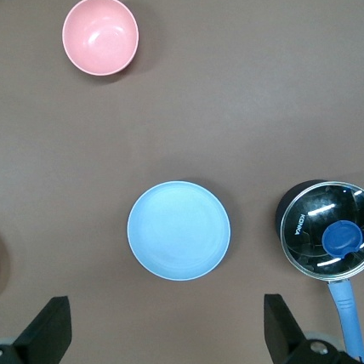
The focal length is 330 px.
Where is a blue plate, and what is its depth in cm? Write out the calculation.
Location: (178, 229)
Opposite edges: (127, 231), (230, 231)
Size in pixels = 230 - 127 = 103 px
Physical size ≈ 19.8 cm
Depth = focal length · physical size / size in pixels = 330 · 19.8 / 103 = 63.4 cm
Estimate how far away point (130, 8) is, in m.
0.61
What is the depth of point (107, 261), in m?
0.67
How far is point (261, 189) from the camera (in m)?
0.63
